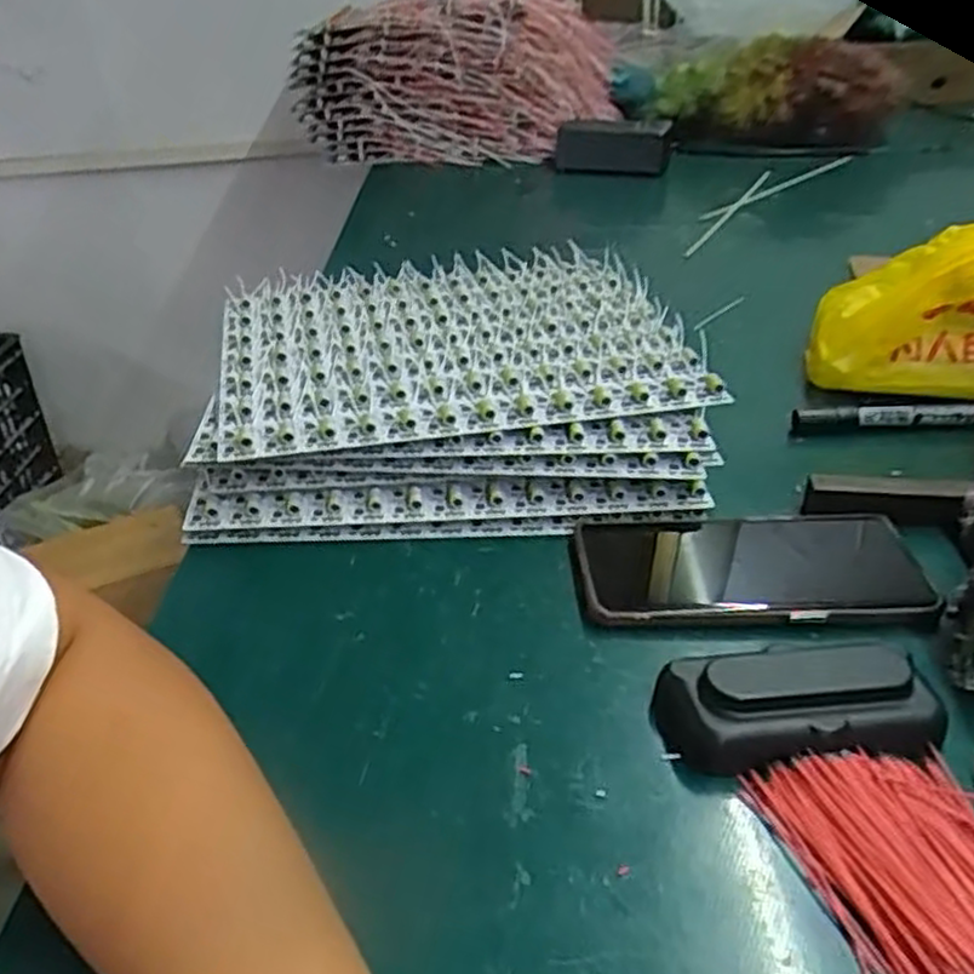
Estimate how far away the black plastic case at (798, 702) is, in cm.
35.3
